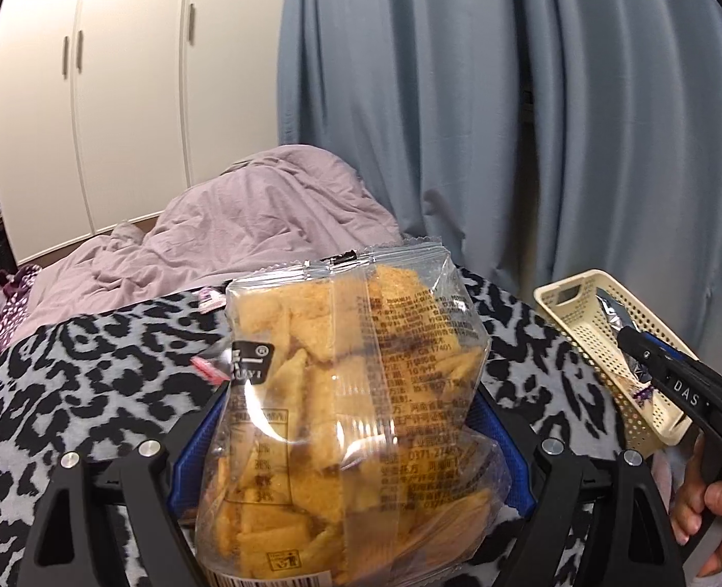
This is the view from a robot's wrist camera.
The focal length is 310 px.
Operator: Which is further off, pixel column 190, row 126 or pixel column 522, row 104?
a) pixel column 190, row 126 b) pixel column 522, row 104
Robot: a)
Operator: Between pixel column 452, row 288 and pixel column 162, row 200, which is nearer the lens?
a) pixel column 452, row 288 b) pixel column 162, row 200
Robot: a)
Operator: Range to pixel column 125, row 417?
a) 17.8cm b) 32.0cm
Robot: a)
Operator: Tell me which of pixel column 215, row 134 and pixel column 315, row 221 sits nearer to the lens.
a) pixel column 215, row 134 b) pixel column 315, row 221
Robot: b)
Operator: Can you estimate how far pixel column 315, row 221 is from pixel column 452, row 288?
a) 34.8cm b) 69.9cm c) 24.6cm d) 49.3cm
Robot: b)
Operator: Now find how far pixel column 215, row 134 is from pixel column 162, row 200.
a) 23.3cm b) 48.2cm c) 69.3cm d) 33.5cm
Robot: d)
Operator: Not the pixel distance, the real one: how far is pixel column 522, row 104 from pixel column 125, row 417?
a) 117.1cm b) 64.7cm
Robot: b)
